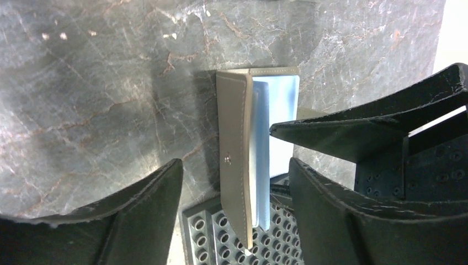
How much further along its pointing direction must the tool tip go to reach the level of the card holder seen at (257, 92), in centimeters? 3.5 cm or so.
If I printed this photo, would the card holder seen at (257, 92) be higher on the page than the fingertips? Yes.
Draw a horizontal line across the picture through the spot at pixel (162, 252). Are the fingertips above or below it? In the picture, the fingertips are above the spot at pixel (162, 252).
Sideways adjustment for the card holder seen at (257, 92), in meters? I'd say 0.015 m right.
